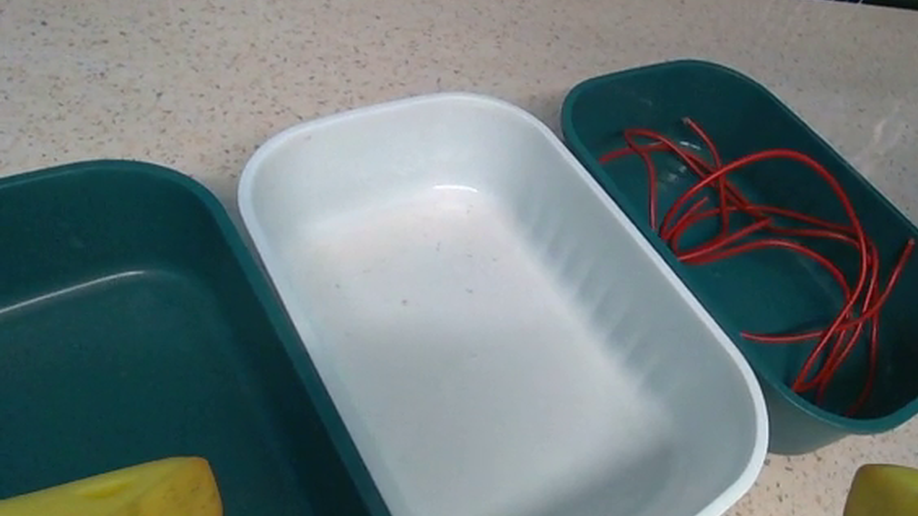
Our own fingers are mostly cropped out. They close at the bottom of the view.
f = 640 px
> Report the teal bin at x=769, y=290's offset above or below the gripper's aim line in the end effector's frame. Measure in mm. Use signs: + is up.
-120
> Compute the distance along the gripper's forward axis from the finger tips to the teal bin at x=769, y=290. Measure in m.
0.28
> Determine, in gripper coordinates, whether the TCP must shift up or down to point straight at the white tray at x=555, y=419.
down
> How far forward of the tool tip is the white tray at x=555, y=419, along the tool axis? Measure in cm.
17
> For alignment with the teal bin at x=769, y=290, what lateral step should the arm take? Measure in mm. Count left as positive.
-148
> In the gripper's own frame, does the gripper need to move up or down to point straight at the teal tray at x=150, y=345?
down
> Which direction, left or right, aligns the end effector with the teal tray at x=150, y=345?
left
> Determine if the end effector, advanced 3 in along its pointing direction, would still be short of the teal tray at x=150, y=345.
yep
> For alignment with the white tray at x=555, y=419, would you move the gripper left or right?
right
